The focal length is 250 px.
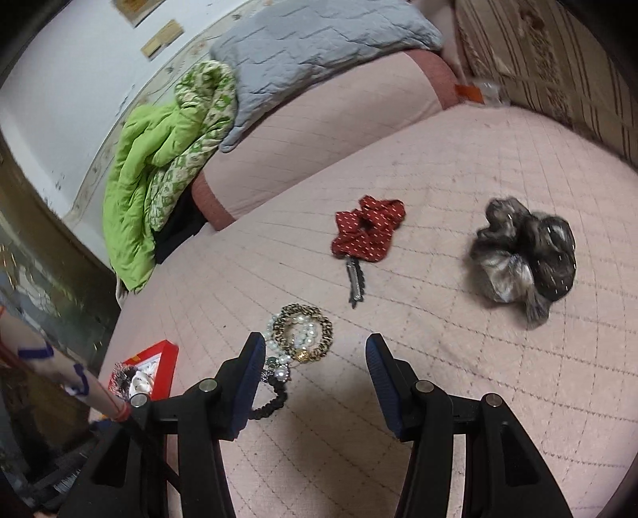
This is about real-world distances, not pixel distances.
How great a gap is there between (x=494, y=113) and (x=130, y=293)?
1.231m

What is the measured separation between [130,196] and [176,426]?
853 millimetres

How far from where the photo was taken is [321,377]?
0.205 meters

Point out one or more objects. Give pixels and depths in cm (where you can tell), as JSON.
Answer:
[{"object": "grey furry scrunchie", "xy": [526, 255]}, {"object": "dark clip", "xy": [355, 282], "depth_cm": 25.2}, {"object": "red dotted scrunchie", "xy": [368, 228], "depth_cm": 26.1}]

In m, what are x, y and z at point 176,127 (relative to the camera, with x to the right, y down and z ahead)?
(-0.372, -0.398, 0.493)

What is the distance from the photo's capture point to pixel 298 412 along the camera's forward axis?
7.51 inches

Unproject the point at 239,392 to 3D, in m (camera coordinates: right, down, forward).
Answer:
(-0.027, 0.041, 0.077)

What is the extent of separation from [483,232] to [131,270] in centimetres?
90.7

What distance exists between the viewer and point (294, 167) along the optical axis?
0.547 meters

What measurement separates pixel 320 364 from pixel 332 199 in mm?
279

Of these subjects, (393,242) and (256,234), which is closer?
(393,242)

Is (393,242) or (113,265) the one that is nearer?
(393,242)

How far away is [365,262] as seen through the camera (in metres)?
0.265

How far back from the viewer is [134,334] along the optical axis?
1.716 ft

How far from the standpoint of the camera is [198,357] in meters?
0.317

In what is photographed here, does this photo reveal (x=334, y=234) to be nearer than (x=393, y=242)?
No

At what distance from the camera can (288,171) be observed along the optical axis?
554mm

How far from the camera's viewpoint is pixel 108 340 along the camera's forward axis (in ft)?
2.901
